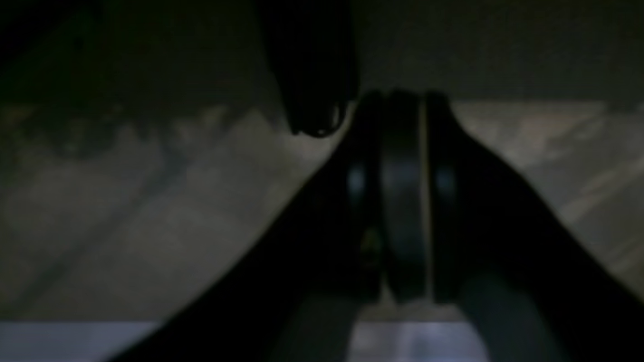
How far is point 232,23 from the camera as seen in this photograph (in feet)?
2.329

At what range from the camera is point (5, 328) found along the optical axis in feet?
4.084

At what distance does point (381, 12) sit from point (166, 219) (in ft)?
1.844

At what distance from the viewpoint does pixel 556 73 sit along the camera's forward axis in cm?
66.8

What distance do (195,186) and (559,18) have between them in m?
0.648

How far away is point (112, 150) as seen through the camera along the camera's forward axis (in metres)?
0.883

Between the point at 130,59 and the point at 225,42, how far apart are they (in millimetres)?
142

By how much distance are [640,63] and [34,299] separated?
4.061 feet

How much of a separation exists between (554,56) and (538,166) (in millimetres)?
198

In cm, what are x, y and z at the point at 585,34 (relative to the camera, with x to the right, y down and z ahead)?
(36.2, -20.2, 62.5)

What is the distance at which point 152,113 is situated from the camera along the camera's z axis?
32.46 inches

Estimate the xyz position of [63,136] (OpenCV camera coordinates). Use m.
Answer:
(-0.397, -0.072, 0.875)

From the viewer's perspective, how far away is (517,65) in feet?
2.195

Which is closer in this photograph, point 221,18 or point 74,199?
point 221,18

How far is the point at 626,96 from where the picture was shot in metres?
0.674

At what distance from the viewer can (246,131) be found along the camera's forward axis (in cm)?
82.6

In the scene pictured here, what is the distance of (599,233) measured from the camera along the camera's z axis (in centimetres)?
85.6

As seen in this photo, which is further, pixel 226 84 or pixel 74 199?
pixel 74 199

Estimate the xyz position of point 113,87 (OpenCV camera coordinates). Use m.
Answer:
(-0.299, -0.140, 0.804)

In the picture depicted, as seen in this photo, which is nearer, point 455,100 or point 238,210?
point 455,100

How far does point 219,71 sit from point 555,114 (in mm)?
507
